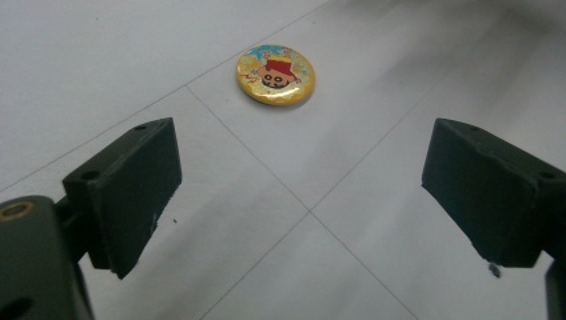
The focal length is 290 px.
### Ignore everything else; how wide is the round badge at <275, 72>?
4.2 cm or so.

